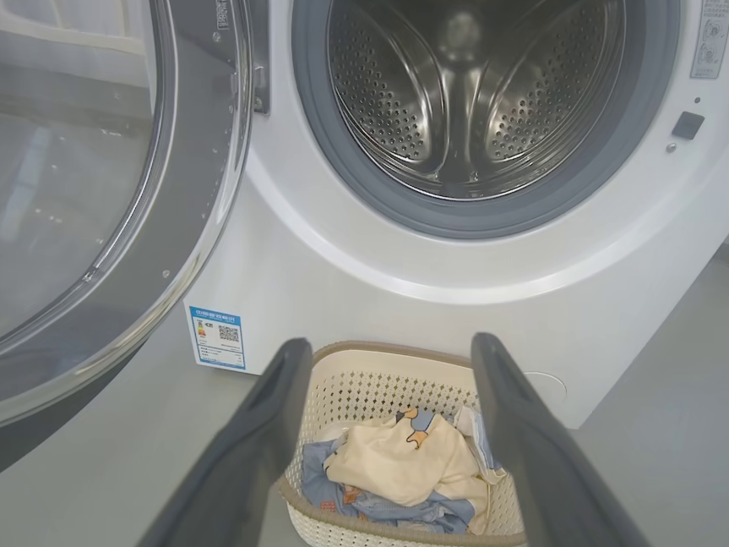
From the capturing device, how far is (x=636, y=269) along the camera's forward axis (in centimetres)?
41.3

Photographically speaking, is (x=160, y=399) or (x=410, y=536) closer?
(x=410, y=536)

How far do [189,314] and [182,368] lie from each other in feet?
0.39

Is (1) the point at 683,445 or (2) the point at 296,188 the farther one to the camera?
(1) the point at 683,445

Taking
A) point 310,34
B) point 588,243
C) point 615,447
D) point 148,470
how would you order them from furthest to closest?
point 615,447, point 148,470, point 588,243, point 310,34

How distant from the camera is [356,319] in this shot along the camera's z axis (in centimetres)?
50.7

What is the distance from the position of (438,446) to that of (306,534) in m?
0.17

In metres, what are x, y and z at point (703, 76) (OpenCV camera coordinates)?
(0.283, -0.165, 0.316)

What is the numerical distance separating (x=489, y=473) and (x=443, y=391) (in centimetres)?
11.0

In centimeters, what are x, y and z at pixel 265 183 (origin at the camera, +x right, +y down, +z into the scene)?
(-9.6, -8.9, 42.3)

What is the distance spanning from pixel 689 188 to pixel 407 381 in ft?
1.23

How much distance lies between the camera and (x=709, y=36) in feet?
0.98

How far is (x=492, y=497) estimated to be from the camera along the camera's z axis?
1.557 feet

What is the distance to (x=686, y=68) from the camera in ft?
1.03

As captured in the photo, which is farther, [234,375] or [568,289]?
[234,375]

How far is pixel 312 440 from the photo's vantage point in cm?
53.5

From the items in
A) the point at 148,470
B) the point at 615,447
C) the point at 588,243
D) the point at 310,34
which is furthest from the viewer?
the point at 615,447

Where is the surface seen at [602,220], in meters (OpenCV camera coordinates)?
(0.243, -0.054, 0.404)

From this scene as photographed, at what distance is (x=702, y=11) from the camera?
29.0 cm

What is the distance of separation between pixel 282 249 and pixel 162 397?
0.28 m

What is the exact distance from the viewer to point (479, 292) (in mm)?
472

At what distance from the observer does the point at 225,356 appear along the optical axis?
1.897ft

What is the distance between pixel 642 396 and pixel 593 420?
0.14 m
